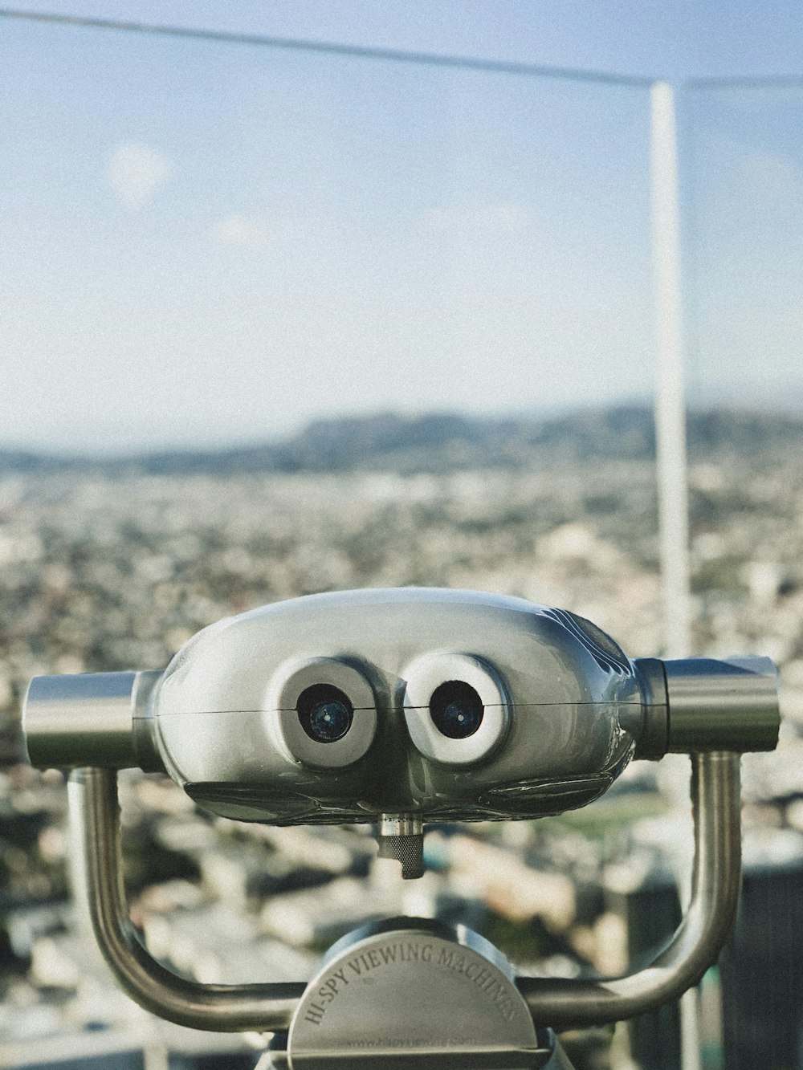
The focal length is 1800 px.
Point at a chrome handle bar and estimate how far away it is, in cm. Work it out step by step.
Location: (536, 992)
Endpoints: (96, 933), (734, 917)
Span in pixels = sqrt((734 - 96)^2 + (933 - 917)^2) = 638 px
True span: about 34.1 cm
Distance = focal length * true span / span in pixels = 1800 * 34.1 / 638 = 96.2 cm
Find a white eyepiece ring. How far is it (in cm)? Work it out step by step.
Location: (455, 707)
Endpoints: (427, 654), (481, 760)
Span in pixels = sqrt((481 - 427)^2 + (760 - 654)^2) = 119 px
True span: about 5.5 cm
Distance = focal length * true span / span in pixels = 1800 * 5.5 / 119 = 83.2 cm
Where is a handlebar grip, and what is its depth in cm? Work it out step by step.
Location: (708, 705)
Endpoints: (644, 709), (777, 702)
Span in pixels = sqrt((777 - 644)^2 + (709 - 702)^2) = 133 px
True span: about 7.1 cm
Distance = focal length * true span / span in pixels = 1800 * 7.1 / 133 = 96.1 cm
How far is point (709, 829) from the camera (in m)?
0.982
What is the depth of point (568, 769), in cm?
85.9
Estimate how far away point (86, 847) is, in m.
0.969
